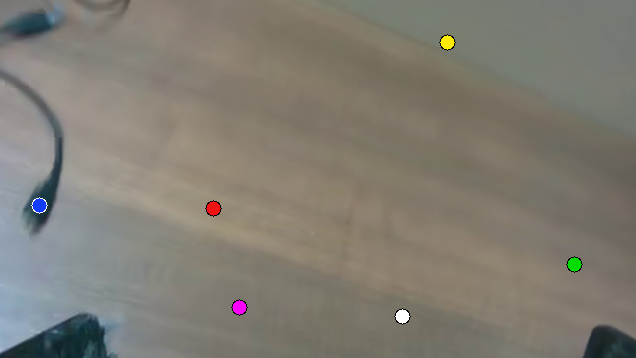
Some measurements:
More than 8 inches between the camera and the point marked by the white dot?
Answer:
yes
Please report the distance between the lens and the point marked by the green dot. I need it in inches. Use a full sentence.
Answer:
From the viewpoint of this photo, the point marked by the green dot is 19 inches away.
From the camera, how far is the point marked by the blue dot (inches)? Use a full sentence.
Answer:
The range from the camera to the point marked by the blue dot is 13 inches.
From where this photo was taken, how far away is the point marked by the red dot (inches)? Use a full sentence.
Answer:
The camera sees the point marked by the red dot at a depth of 15 inches.
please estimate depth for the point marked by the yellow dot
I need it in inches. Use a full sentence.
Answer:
The distance between the lens and the point marked by the yellow dot is 26 inches.
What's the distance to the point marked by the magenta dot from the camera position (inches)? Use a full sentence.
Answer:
Judging by eye, the point marked by the magenta dot is 14 inches from the camera.
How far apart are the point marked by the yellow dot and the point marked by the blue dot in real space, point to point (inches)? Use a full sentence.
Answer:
The point marked by the yellow dot and the point marked by the blue dot sit about 20 inches from each other.
